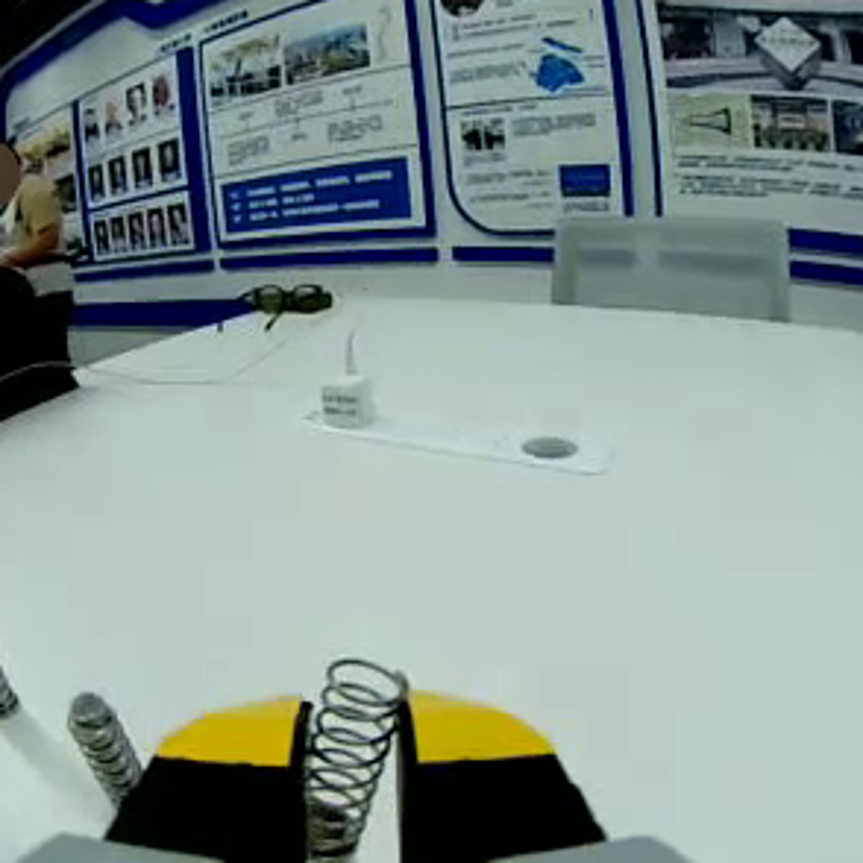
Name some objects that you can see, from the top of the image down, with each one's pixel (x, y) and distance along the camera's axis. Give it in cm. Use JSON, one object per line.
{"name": "gray office chair", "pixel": [732, 268], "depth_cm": 86.4}
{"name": "black eyeglasses", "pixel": [274, 300], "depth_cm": 111.8}
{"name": "white power adapter", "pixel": [347, 400], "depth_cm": 49.8}

